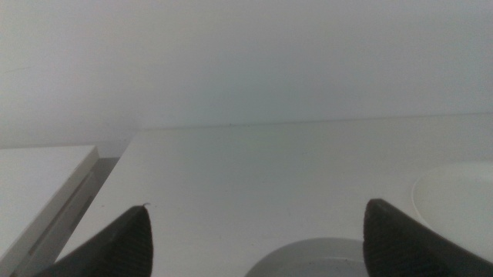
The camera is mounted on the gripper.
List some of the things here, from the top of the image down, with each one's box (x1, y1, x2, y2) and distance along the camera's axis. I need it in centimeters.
- white plate: [412, 162, 493, 262]; 41.1 cm
- gray plate: [246, 238, 368, 277]; 34.2 cm

